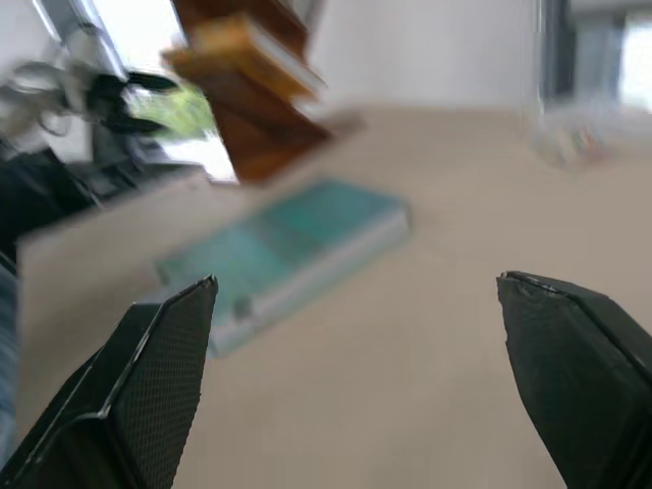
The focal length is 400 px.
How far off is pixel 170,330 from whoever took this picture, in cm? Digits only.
7.4

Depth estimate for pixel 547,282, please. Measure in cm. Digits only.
8.3

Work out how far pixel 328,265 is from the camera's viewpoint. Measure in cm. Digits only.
35.8

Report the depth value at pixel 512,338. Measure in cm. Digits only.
9.4

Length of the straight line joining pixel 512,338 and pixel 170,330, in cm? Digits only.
7.6

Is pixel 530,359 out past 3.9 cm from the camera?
yes

